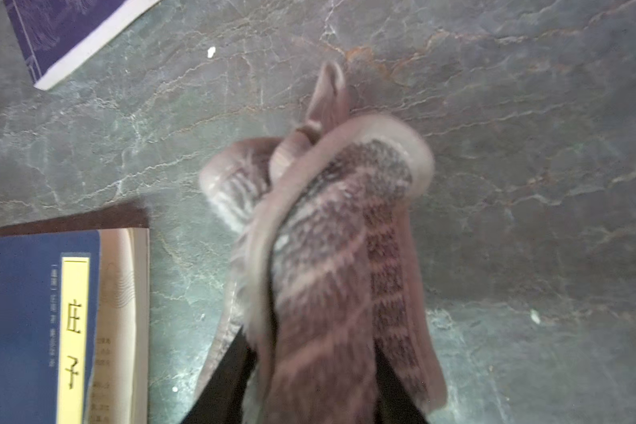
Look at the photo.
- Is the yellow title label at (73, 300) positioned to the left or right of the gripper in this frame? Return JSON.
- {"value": "left"}
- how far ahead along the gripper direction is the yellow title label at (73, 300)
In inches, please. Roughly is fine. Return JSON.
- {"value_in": 2}
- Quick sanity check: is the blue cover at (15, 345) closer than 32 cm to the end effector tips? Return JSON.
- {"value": true}
